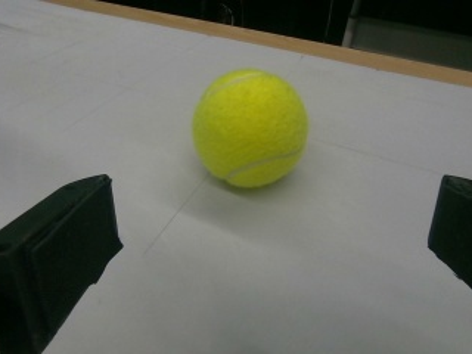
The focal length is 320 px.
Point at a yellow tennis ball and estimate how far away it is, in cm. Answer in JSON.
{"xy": [250, 121], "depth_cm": 15.7}
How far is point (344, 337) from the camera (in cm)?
13.8
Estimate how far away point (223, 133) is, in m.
0.160
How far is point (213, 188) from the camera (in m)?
0.200
